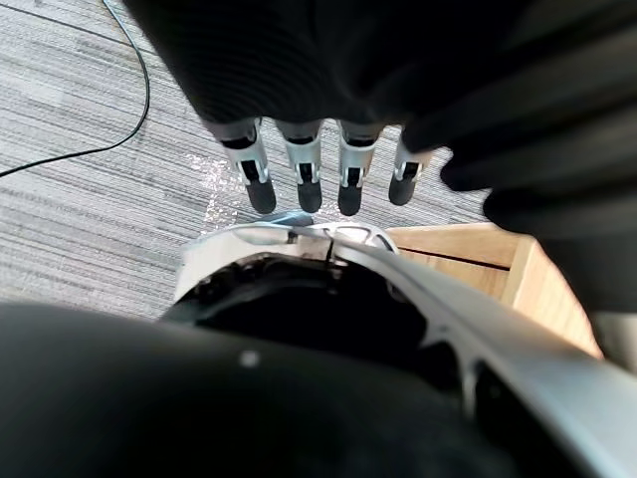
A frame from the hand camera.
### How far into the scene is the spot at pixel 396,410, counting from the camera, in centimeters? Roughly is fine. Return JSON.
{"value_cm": 5}

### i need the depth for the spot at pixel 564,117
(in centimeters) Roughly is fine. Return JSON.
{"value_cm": 6}

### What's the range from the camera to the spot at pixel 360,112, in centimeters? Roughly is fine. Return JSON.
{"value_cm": 8}

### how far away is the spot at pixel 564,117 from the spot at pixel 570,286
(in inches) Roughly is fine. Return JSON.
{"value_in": 2}

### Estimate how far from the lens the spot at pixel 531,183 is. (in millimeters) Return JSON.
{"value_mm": 72}

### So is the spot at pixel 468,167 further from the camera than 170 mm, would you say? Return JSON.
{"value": false}

